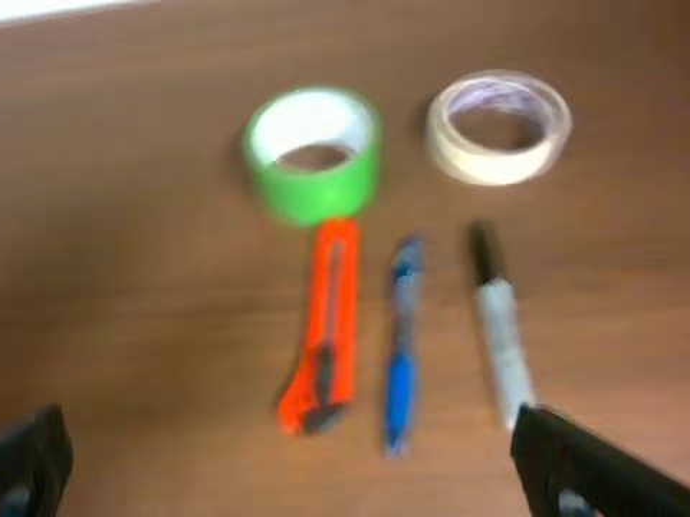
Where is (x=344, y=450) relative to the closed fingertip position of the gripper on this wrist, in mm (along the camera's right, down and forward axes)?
(10, 73, 169)

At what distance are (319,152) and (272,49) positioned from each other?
14.9 centimetres

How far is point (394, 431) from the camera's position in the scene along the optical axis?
0.867ft

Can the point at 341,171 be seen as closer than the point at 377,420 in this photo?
No

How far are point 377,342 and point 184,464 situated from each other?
0.14 metres

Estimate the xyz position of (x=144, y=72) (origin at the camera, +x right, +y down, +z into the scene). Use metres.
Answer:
(-0.199, -0.185, 0.441)

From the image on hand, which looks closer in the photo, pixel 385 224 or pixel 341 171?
pixel 341 171

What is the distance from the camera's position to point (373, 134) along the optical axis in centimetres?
31.8

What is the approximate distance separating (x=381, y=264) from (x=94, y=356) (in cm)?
20.2

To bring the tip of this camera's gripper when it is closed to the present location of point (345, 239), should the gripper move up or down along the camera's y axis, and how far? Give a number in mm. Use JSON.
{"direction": "up", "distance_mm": 48}

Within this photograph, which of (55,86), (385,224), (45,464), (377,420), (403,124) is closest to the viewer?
(45,464)

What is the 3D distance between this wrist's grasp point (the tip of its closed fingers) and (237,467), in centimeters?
19.1

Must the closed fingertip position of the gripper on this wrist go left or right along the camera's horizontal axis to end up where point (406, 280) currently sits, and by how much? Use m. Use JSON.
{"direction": "right", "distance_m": 0.050}

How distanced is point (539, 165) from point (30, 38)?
53.6cm

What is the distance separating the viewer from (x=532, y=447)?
0.09 m

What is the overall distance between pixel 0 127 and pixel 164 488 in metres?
0.38

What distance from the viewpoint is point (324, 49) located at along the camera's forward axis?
44.7 cm

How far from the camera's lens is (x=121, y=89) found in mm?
428

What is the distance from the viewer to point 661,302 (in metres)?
0.31

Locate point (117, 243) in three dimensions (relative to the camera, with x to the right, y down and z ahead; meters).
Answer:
(-0.173, -0.011, 0.337)

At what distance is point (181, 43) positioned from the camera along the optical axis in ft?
1.52

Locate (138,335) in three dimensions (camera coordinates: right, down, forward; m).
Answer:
(-0.138, 0.052, 0.299)

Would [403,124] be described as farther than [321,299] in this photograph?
Yes

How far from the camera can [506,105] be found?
0.39 m

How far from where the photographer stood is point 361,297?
1.024 feet

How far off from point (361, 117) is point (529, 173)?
133 millimetres

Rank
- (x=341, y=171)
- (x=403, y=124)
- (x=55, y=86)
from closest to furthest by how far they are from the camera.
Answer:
1. (x=341, y=171)
2. (x=403, y=124)
3. (x=55, y=86)
